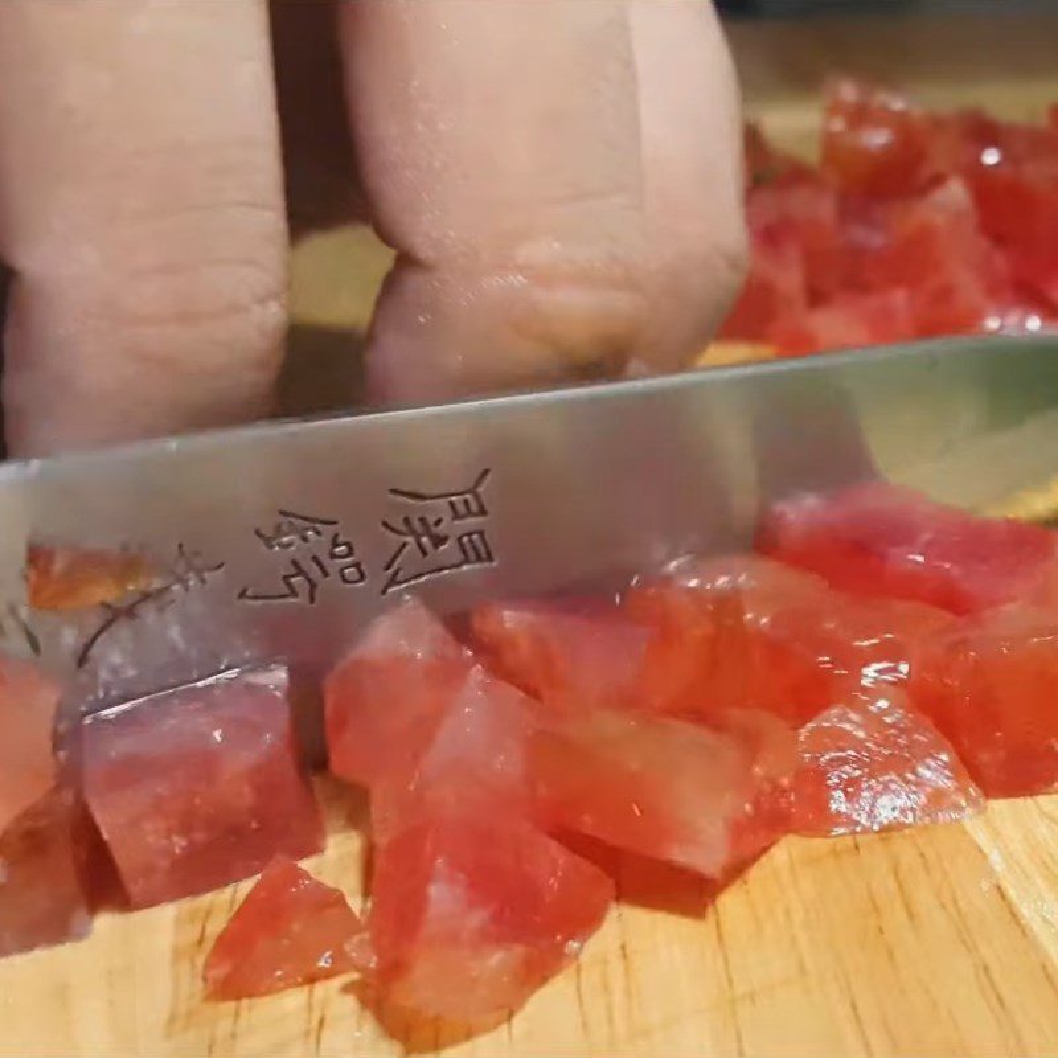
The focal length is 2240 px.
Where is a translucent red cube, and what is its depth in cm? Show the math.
Location: (478, 915)
Edge pixels: (372, 944), (607, 878)
Size in pixels = sqrt((607 - 372)^2 + (944 - 878)^2) = 244 px
True size: about 1.4 cm
Depth = focal length * true size / size in pixels = 2240 * 1.4 / 244 = 12.9 cm
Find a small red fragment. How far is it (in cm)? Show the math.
Location: (661, 786)
Edge pixels: (529, 765), (770, 802)
Size in pixels = sqrt((770 - 529)^2 + (802 - 765)^2) = 244 px
True size: about 1.5 cm
Depth = focal length * true size / size in pixels = 2240 * 1.5 / 244 = 13.8 cm
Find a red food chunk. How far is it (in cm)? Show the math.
Location: (767, 640)
Edge pixels: (656, 638), (942, 624)
Size in pixels = sqrt((942 - 656)^2 + (638 - 624)^2) = 286 px
True size: about 1.9 cm
Depth = focal length * true size / size in pixels = 2240 * 1.9 / 286 = 14.9 cm
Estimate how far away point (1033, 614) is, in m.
0.15
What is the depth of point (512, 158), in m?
0.14
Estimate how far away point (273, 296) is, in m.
0.14
